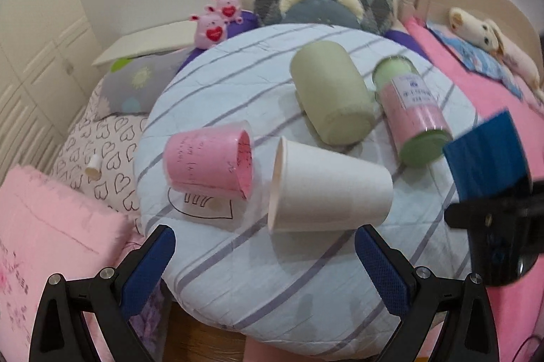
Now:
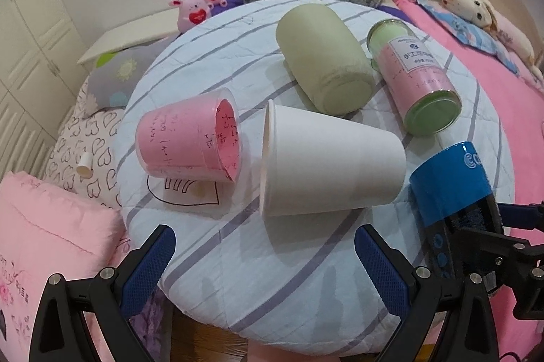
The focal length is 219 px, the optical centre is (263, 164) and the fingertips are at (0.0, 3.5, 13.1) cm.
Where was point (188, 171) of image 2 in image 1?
[209, 190]
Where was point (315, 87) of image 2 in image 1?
[321, 122]
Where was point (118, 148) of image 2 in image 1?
[140, 160]
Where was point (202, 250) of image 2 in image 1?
[216, 256]
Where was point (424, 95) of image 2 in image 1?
[417, 132]
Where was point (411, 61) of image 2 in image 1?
[410, 99]
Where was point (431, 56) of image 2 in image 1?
[429, 93]
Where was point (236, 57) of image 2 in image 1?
[252, 84]
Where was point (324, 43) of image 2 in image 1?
[332, 83]
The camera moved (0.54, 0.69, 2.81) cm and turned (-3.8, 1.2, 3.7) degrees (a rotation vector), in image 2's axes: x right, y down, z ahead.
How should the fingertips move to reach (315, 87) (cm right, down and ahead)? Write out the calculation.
In image 1: (321, 122)
Lens distortion: too large to triangulate
Depth by eye: about 16.8 cm
Right of the camera: about 4.3 cm
Down from the camera: about -6.3 cm
From the fingertips = (right, down, depth) - fingertips = (4.3, -6.3, 16.8) - (0.0, 3.5, 13.1) = (4.3, -9.8, 3.7) cm
If I closed now, would that point be between the fingertips? no
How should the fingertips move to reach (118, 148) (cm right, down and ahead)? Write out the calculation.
In image 1: (140, 160)
Lens distortion: too large to triangulate
Depth by eye: about 20.3 cm
Right of the camera: about -16.0 cm
Down from the camera: about -1.7 cm
From the fingertips = (right, down, depth) - fingertips = (-16.0, -1.7, 20.3) - (0.0, 3.5, 13.1) = (-16.0, -5.2, 7.2) cm
If I closed now, would that point be between the fingertips? no
